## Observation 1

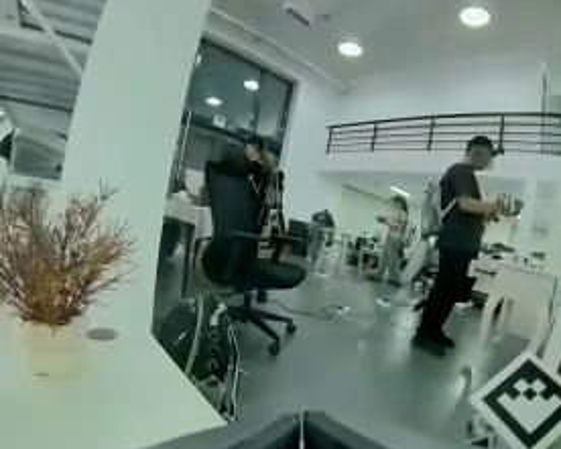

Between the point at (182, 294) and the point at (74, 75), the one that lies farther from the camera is the point at (182, 294).
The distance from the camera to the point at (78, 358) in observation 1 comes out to 362 millimeters.
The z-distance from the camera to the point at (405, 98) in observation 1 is 6516 millimeters.
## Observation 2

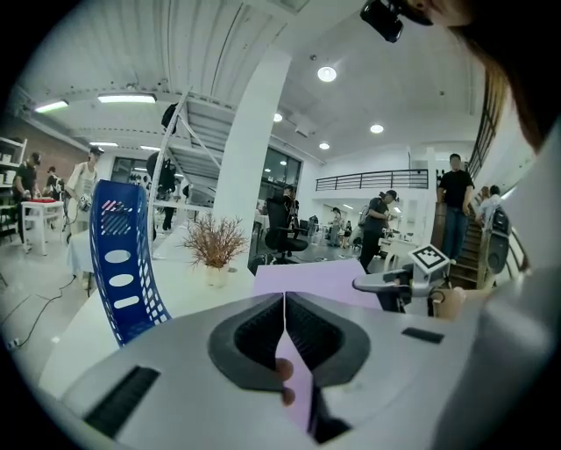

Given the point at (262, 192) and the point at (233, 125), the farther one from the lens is the point at (262, 192).
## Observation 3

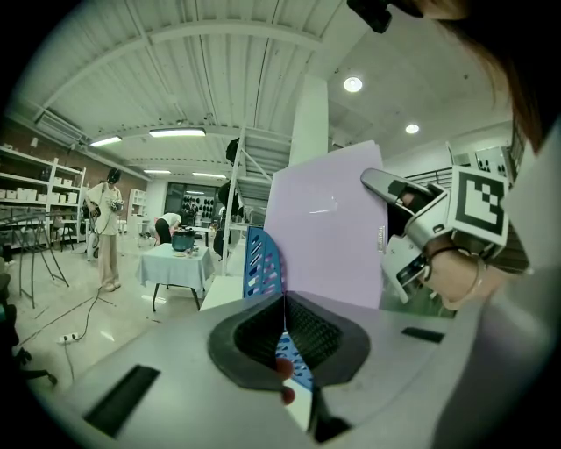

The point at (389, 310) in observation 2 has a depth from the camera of 178 millimeters.
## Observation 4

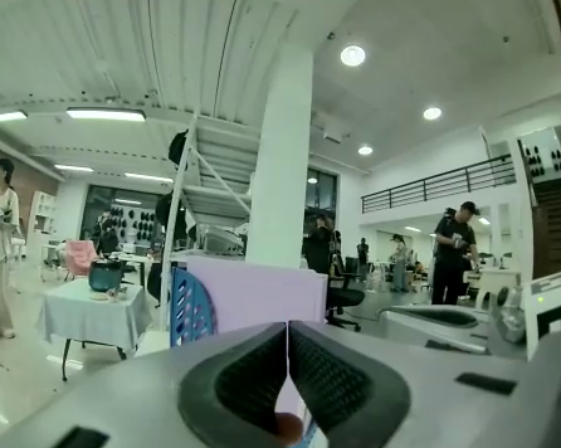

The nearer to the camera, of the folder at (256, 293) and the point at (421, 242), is the folder at (256, 293).
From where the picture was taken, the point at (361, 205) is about 7617 millimeters away.
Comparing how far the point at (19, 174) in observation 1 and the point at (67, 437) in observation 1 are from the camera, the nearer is the point at (67, 437) in observation 1.
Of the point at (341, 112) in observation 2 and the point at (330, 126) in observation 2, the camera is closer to the point at (341, 112) in observation 2.
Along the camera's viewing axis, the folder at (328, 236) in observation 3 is 206 millimeters out.
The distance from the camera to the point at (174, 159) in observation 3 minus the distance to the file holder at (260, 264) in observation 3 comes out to 3287 millimeters.
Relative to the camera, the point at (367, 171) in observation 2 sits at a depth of 5324 millimeters.
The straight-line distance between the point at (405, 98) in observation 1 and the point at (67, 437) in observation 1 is 7644 millimeters.
